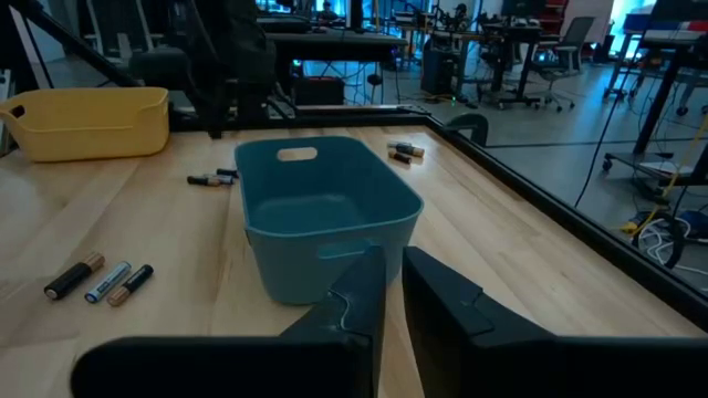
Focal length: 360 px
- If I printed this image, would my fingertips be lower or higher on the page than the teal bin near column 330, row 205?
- lower
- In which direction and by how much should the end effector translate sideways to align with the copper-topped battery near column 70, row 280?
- left 25.0 cm
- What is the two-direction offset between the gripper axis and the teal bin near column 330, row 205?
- left 4.5 cm, then down 10.3 cm
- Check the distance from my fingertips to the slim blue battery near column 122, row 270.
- 30.1 cm
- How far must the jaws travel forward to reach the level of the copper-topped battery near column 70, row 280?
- 15.8 cm
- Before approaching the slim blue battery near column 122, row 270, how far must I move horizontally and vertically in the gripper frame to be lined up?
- left 21.8 cm, then down 11.2 cm
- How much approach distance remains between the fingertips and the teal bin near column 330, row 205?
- 31.2 cm
